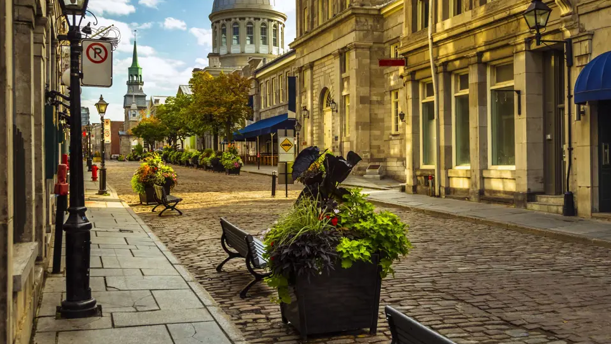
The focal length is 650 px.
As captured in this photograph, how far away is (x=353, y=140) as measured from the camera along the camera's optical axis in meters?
33.5

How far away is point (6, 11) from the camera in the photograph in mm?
4005

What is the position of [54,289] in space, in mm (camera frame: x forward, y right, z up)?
(7486, -2890, -1344)

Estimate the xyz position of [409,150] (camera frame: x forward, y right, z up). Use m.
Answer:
(22.61, 3.59, 0.74)

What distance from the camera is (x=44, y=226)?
821 centimetres

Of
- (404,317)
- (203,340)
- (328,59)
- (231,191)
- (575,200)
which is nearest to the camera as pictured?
(404,317)

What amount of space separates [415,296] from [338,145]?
1118 inches

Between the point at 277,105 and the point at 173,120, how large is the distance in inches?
1014

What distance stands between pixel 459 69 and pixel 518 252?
10176 millimetres

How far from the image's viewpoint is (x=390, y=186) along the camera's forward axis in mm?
27929

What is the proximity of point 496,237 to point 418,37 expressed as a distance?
11.0m

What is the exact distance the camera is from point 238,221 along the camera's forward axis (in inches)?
595

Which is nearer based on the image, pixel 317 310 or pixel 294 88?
pixel 317 310

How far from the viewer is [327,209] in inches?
239

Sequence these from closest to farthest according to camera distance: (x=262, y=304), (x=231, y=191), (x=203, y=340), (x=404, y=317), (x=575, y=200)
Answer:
(x=404, y=317) → (x=203, y=340) → (x=262, y=304) → (x=575, y=200) → (x=231, y=191)

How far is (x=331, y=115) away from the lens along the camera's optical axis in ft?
122

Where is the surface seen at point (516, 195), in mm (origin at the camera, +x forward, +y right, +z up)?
(16984, 5457, -612)

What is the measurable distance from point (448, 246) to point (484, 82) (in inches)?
344

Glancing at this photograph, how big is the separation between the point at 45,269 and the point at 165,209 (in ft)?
29.0

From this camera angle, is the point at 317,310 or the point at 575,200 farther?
the point at 575,200

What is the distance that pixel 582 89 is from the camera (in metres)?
13.5

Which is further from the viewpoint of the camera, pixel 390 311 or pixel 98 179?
pixel 98 179

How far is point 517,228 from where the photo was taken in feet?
43.7
